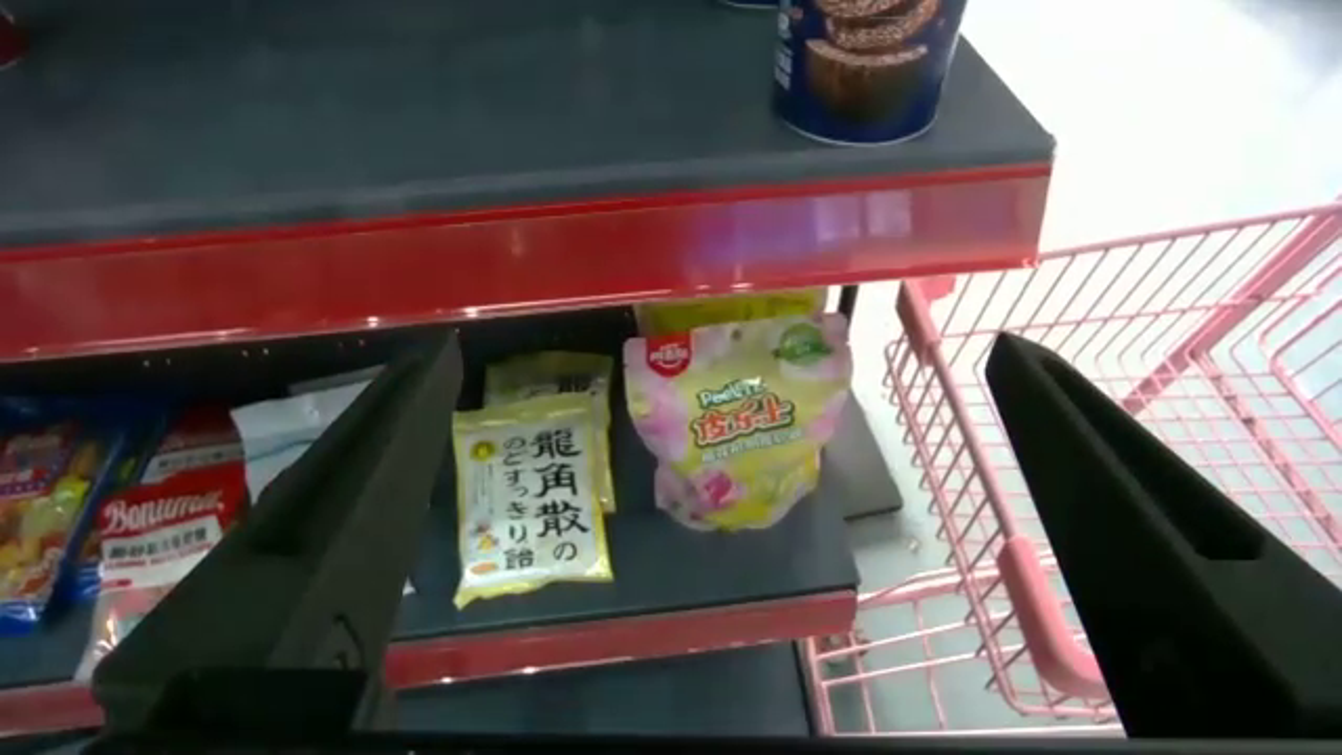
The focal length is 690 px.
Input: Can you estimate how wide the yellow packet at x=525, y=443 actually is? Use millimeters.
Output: 121 mm
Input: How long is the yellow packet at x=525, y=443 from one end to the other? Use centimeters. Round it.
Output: 17 cm
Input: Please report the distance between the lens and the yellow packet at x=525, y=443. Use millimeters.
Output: 644 mm
